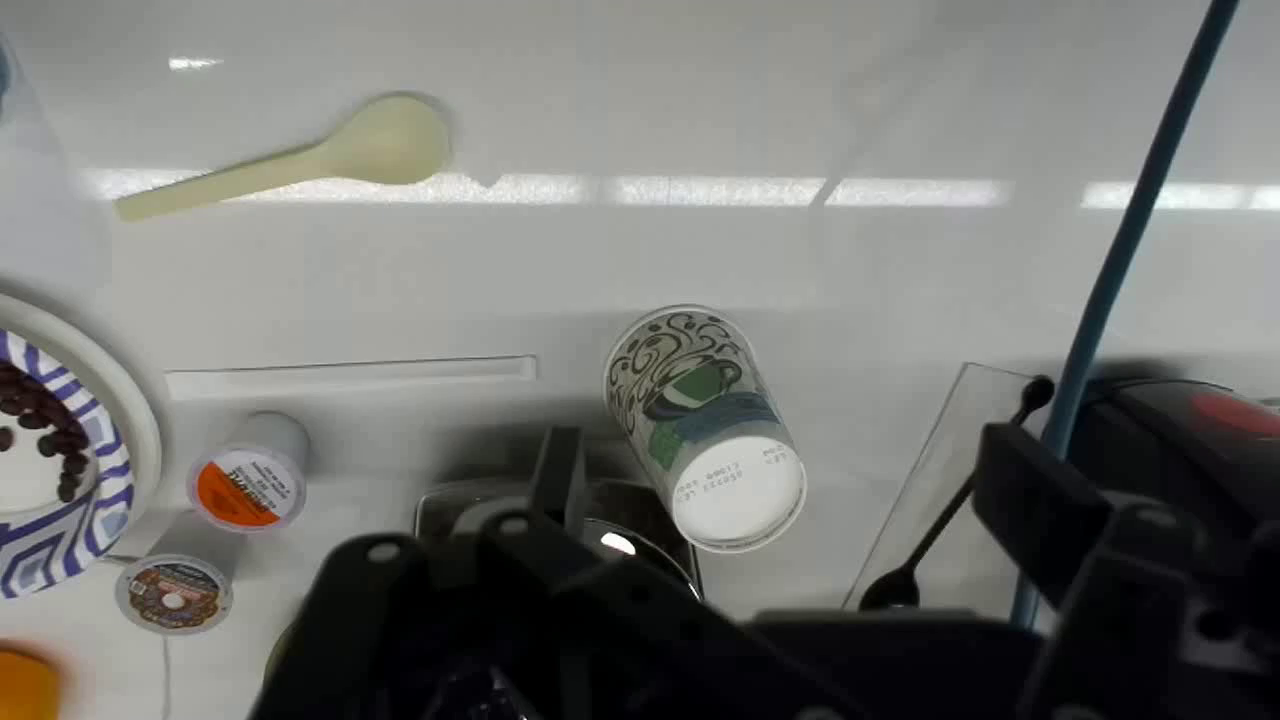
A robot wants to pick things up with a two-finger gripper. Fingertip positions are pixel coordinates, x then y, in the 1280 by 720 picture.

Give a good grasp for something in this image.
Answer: [[630, 488], [798, 406]]

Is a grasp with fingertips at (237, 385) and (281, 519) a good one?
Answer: Yes

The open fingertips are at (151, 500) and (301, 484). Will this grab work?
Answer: No

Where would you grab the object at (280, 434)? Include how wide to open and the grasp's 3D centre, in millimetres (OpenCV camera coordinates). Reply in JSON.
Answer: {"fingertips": [[187, 426], [336, 481]], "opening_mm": 72, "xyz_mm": [-187, 45, 363]}

